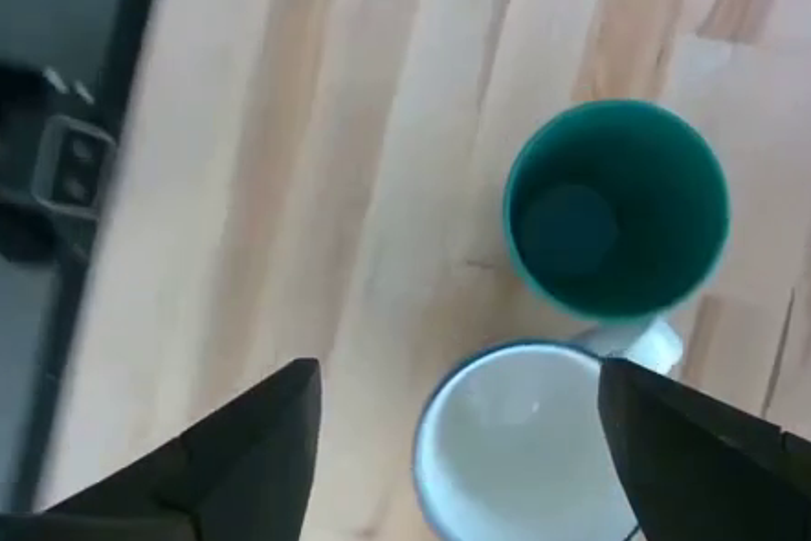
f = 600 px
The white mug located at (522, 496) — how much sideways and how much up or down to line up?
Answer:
Right: 2.6cm, down: 9.0cm.
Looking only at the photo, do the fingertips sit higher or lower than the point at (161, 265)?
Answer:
Lower.
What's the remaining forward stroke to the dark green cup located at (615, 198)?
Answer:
19.7cm.
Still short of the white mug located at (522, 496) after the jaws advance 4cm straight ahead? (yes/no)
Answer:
Yes.
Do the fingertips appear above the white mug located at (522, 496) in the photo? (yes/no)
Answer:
Yes.
